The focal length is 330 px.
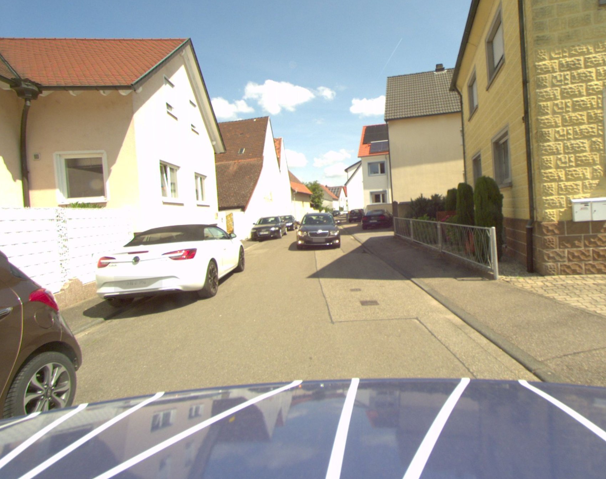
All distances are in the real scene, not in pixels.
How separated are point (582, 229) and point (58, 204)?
40.3ft

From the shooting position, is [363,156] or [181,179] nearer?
[181,179]

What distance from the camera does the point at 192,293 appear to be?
622 cm

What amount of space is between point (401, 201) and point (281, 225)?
7.73 meters

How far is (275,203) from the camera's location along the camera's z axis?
31633mm

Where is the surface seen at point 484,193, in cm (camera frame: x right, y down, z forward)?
(405, -100, 663)

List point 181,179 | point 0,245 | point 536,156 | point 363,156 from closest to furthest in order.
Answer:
point 536,156
point 0,245
point 181,179
point 363,156

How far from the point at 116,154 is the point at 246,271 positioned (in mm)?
4747

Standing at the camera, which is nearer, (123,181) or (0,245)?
(0,245)

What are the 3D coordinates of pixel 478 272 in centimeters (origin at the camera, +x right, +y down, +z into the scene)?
(358, 67, 615)

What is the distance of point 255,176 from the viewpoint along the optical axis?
82.5 feet

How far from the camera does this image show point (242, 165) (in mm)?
27465

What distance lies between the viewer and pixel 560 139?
15.8ft

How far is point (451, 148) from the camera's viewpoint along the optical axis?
55.3ft

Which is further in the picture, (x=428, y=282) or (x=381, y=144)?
(x=381, y=144)

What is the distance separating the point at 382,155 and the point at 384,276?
79.5ft

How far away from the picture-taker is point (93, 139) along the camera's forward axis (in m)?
9.69

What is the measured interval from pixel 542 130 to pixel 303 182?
52.7 meters

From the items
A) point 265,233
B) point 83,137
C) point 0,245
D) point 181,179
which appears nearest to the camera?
point 0,245

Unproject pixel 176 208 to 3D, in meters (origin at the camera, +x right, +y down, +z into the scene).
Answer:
(-4.31, -1.14, 12.42)

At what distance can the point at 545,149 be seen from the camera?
4920mm

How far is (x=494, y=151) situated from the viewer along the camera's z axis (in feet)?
26.9

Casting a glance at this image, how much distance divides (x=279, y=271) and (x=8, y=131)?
25.4 ft
